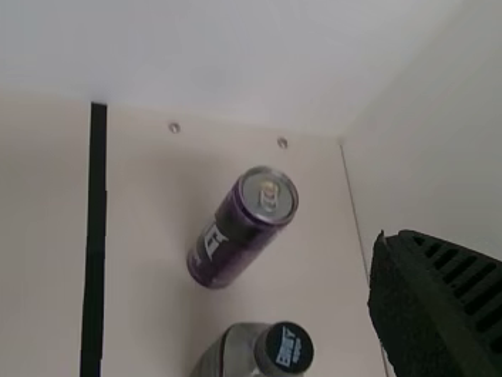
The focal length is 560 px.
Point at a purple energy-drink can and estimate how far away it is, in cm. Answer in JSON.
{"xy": [258, 206], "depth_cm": 46.1}
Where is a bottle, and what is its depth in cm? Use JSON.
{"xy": [249, 376], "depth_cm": 40.8}
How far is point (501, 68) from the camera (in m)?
0.494
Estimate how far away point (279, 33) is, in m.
0.574
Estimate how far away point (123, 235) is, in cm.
57.6
